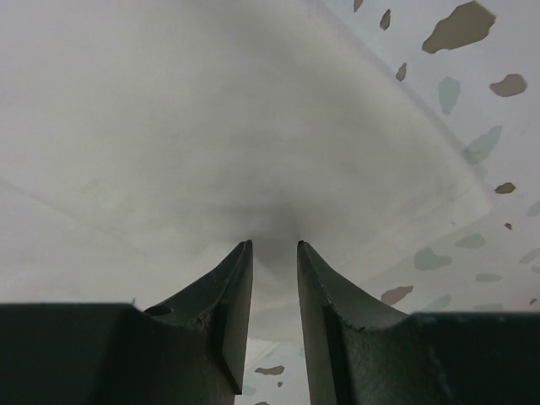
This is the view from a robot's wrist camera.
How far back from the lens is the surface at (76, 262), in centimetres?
It's roughly 16.6cm from the lens.
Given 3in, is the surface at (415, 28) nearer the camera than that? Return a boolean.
false
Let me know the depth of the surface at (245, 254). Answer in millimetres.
123mm, roughly.
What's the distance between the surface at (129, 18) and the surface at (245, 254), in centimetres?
Around 9.1cm.
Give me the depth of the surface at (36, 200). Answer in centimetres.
About 14.7cm from the camera.
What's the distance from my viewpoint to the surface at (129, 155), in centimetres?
Close to 13.8cm.
